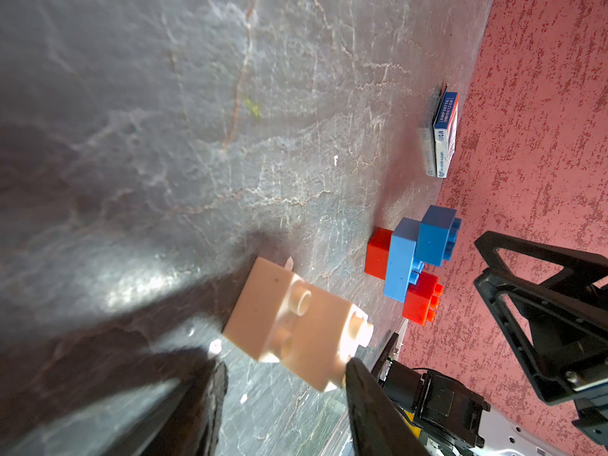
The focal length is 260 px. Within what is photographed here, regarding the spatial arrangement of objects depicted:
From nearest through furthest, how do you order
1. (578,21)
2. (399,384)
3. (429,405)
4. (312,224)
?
(312,224) < (429,405) < (399,384) < (578,21)

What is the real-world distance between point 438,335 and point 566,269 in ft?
1.975

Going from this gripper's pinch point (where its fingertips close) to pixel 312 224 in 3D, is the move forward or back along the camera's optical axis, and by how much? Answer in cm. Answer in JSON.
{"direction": "forward", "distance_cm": 4.1}

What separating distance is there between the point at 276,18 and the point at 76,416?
0.118m

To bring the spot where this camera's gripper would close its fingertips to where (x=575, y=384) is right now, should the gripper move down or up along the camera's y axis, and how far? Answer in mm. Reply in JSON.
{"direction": "down", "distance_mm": 36}

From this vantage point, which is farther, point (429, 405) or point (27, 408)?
point (429, 405)

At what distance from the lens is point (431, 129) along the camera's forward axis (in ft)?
1.166

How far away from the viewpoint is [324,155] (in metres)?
0.130

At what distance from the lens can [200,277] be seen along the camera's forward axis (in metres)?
0.081

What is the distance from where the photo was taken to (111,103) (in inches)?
1.95

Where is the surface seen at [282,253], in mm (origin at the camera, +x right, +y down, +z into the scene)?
(-10, 11, 120)

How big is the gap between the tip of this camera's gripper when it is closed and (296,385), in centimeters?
9.5

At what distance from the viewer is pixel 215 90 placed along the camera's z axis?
0.069 metres

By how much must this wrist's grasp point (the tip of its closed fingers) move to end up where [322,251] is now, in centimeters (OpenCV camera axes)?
(1.8, -3.7, 6.1)

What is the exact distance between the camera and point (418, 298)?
9.06 inches

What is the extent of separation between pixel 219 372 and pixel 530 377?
19.9cm

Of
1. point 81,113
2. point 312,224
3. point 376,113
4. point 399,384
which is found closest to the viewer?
point 81,113

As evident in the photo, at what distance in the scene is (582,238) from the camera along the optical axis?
584 mm

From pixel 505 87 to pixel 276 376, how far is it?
74.9 centimetres

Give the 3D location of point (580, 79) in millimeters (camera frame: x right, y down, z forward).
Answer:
(547, -278, 555)

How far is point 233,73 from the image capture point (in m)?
0.073

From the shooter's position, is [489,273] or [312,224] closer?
[312,224]

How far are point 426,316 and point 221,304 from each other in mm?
200

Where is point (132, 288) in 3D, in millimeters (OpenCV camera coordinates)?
(-44, 15, 63)

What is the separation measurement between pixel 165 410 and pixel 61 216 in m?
0.069

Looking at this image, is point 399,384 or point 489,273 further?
point 399,384

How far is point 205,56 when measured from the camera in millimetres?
64
